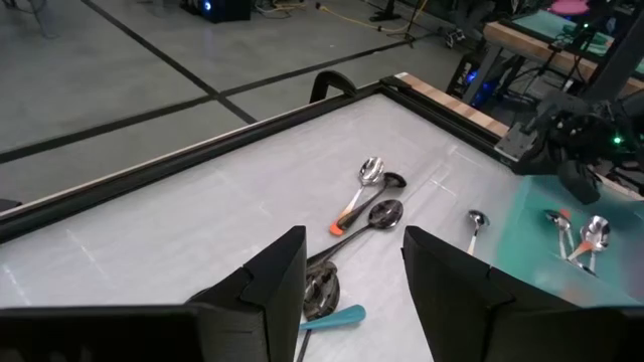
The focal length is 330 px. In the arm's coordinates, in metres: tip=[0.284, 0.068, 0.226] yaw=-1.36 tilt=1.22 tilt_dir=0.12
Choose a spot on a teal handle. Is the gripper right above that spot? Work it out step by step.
Teal handle: pixel (349, 316)
Where the gripper would land: below the picture
Gap right in the picture: about 0.068 m
Gap up in the picture: about 0.091 m
Picture right, in the arm's axes = (cos(yaw), sin(yaw)) = (cos(-1.36), sin(-1.36)) = (0.209, -0.978)
Picture up, in the arm's axes = (-sin(yaw), cos(yaw)) = (0.978, 0.209)
Move = gap right * picture right + gap up * picture up = 0.068 * (0.209, -0.978) + 0.091 * (0.978, 0.209) = (0.103, -0.047) m
New position = tip + move = (0.284, 0.068) + (0.103, -0.047) = (0.387, 0.021) m
Distance to move = sqrt(0.103^2 + (-0.047)^2) = 0.113 m
Lined up (within 0.02 m)? 0.113 >= 0.02, so no
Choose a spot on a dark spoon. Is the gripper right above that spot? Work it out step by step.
Dark spoon: pixel (394, 181)
Where the gripper would land: below the picture
Gap right in the picture: about 0.154 m
Gap up in the picture: about 0.322 m
Picture right, in the arm's axes = (cos(yaw), sin(yaw)) = (cos(-1.36), sin(-1.36)) = (0.209, -0.978)
Picture up, in the arm's axes = (-sin(yaw), cos(yaw)) = (0.978, 0.209)
Move = gap right * picture right + gap up * picture up = 0.154 * (0.209, -0.978) + 0.322 * (0.978, 0.209) = (0.347, -0.083) m
New position = tip + move = (0.284, 0.068) + (0.347, -0.083) = (0.631, -0.015) m
Distance to move = sqrt(0.347^2 + (-0.083)^2) = 0.357 m
Lined up (within 0.02 m)? 0.357 >= 0.02, so no
